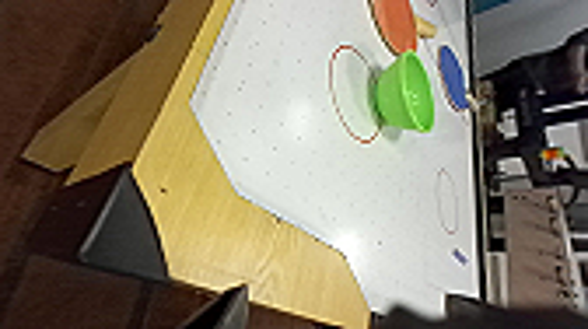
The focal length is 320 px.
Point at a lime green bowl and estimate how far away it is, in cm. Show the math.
Location: (404, 103)
Opposite edges: (404, 54), (404, 127)
Apparent size = 127 − 54 = 73 px
Real size ≈ 9.0 cm
Distance = focal length × real size / apparent size = 320 × 9.0 / 73 = 39.5 cm
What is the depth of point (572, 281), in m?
1.622
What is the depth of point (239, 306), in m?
0.109
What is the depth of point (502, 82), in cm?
206.1
